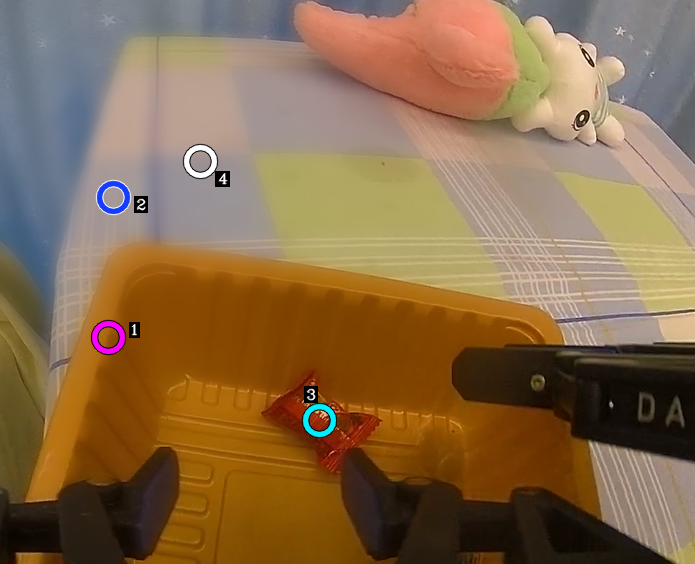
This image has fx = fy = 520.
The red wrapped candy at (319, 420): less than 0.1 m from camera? nope
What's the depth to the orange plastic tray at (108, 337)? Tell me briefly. About 0.181 m.
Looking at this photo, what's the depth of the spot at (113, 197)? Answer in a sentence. I'd say 0.322 m.
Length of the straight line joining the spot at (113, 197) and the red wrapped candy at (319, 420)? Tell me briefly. Roughly 0.210 m.
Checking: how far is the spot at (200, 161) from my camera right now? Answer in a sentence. It's about 0.369 m away.
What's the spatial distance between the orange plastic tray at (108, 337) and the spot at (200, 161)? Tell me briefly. Straight line: 0.219 m.
